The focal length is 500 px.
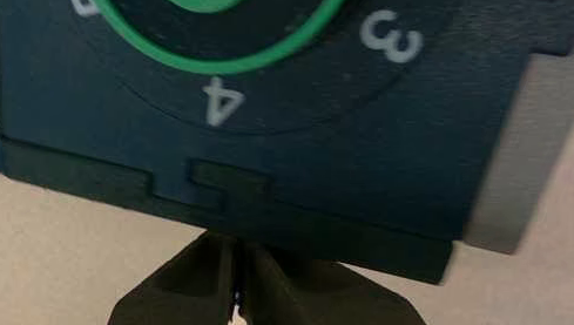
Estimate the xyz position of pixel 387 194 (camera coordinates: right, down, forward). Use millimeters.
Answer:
(18, 6, 97)

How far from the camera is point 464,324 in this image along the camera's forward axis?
21.4cm

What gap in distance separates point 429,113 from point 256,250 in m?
0.047

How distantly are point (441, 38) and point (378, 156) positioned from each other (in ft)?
0.075

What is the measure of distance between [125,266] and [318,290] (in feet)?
0.525

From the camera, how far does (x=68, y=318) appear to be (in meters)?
0.245

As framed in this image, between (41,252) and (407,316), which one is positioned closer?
(407,316)

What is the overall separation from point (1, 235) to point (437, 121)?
8.77 inches

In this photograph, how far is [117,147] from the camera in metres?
0.097

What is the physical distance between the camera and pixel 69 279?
236mm

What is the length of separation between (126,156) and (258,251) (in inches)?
1.39

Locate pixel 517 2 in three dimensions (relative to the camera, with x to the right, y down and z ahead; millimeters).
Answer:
(35, -25, 83)

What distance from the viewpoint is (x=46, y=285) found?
9.43 inches

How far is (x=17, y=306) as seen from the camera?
248mm

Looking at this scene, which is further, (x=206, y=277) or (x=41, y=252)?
(x=41, y=252)

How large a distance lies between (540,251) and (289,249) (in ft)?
0.429

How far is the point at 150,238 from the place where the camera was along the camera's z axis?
0.219 meters

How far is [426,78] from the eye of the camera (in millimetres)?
88

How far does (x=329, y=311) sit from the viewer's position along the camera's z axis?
0.276 feet

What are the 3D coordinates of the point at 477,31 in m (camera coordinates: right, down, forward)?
(0.030, -0.021, 0.084)
